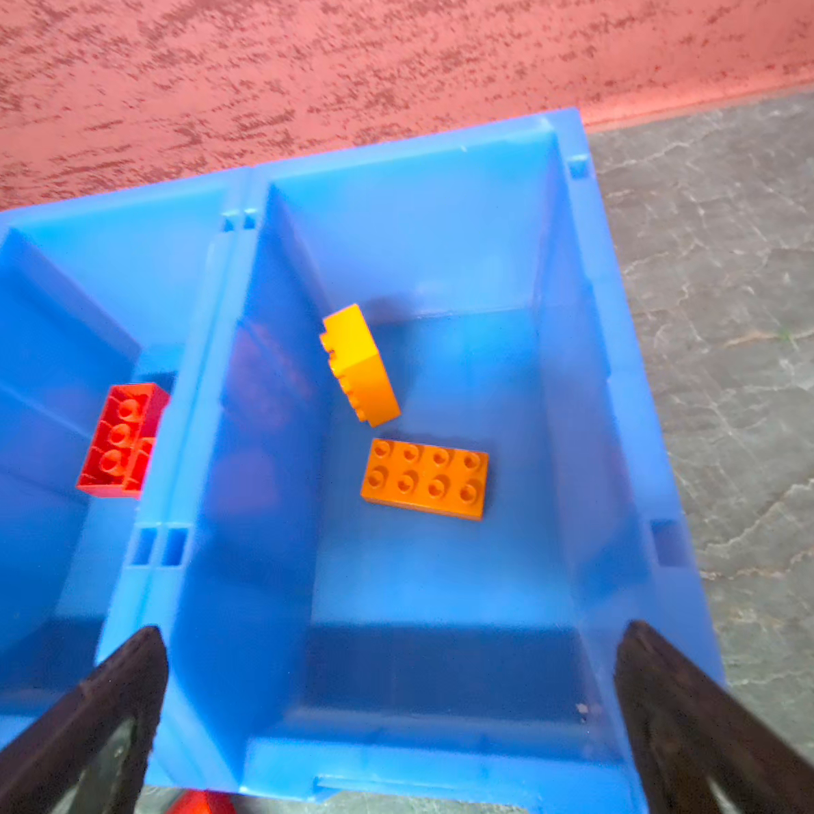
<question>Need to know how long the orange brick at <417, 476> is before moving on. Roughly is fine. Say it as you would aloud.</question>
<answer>Sixty-one millimetres.</answer>
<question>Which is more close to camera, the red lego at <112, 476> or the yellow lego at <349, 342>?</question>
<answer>The yellow lego.</answer>
